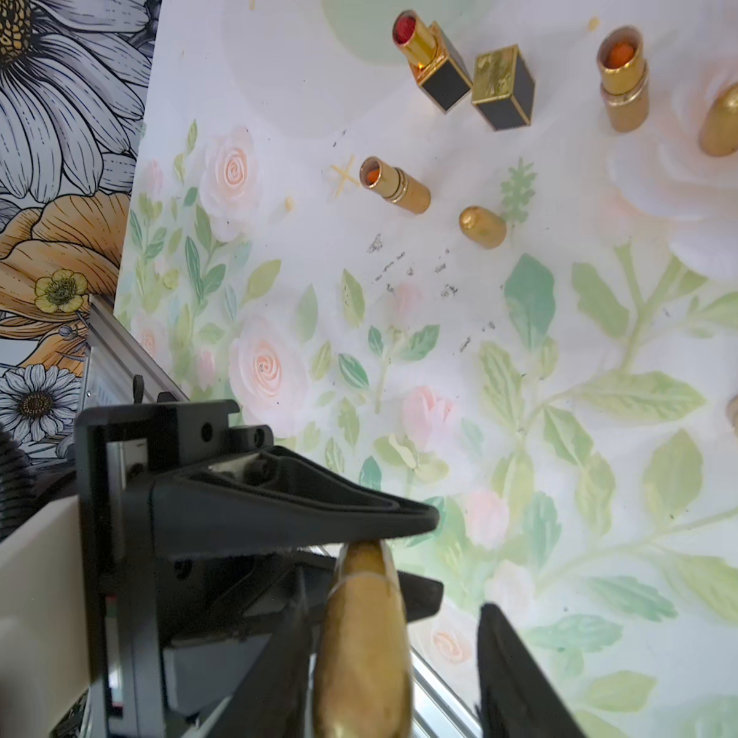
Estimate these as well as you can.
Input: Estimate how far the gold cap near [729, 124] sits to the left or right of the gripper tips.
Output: Right: 14.4 centimetres
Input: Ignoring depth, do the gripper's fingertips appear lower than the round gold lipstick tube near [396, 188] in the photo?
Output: Yes
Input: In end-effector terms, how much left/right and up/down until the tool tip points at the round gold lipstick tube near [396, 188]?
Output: Right: 0.1 centimetres, up: 7.6 centimetres
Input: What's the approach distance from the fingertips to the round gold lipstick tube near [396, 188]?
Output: 21.7 centimetres
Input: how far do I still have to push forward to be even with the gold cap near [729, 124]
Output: 14.6 centimetres
